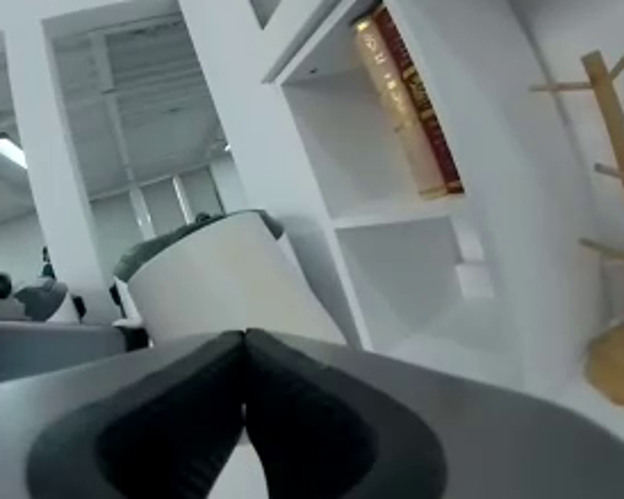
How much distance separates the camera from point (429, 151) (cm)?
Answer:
36.5
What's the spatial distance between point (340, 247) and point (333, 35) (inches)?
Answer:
12.4
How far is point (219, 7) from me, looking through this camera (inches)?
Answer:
44.3
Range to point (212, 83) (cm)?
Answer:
152.7
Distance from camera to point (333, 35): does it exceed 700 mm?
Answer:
no
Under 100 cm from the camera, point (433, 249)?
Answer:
yes
